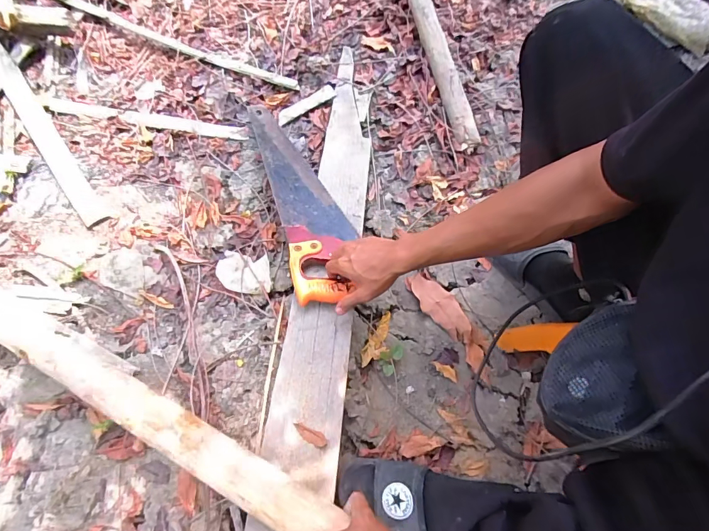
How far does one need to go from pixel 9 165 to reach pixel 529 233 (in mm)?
982

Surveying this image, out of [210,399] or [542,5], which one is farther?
[542,5]

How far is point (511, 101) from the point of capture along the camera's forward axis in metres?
0.917

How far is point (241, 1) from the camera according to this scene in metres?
1.071

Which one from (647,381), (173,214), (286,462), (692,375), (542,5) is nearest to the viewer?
(692,375)

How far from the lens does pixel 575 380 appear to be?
1.327 feet

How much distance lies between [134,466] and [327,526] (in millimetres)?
365

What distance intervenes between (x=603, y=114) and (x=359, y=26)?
754 mm

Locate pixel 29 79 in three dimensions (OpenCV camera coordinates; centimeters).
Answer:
(-77.8, -44.7, 98.0)

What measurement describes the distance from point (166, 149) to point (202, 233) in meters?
0.235

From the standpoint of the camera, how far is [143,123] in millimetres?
924

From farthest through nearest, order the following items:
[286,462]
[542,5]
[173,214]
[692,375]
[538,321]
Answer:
[542,5], [173,214], [538,321], [286,462], [692,375]

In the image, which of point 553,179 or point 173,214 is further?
point 173,214

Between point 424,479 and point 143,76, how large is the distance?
1.072m

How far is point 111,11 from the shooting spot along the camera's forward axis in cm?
109.0

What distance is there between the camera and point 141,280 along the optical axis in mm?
767

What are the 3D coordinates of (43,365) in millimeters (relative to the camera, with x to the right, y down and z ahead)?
(-431, 139, 567)

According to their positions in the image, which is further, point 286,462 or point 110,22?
point 110,22

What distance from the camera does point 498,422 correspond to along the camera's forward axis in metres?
0.672

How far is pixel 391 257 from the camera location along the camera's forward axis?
1.730 ft

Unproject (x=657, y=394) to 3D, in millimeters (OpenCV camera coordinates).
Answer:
(259, 110, 350)

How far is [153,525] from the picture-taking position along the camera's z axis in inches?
23.62

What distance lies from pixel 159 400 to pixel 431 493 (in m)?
0.373
